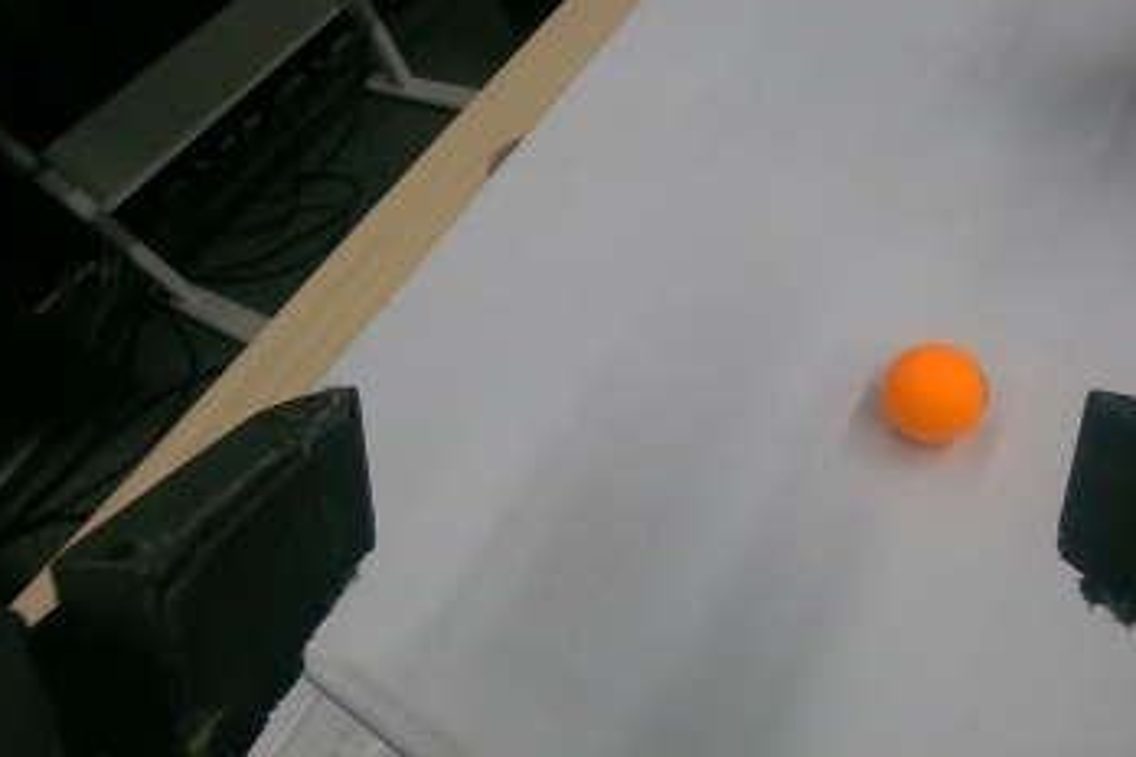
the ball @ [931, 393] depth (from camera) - 27.5 centimeters
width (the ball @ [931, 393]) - 4.2 centimeters
